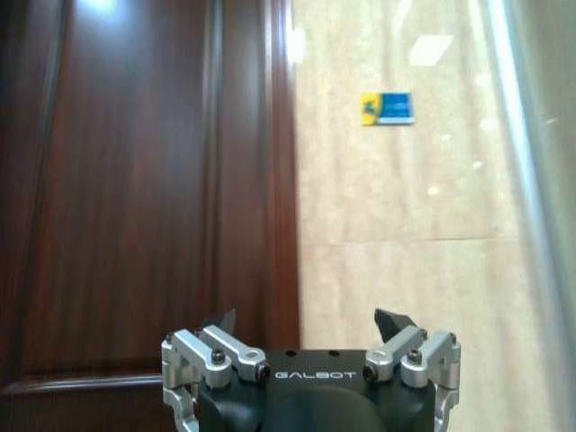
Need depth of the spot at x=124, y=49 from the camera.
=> 80.3 cm
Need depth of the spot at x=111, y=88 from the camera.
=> 77.8 cm
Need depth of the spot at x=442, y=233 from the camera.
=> 62.6 cm
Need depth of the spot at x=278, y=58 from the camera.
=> 68.5 cm
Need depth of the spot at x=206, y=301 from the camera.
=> 68.4 cm
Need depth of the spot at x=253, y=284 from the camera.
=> 69.4 cm
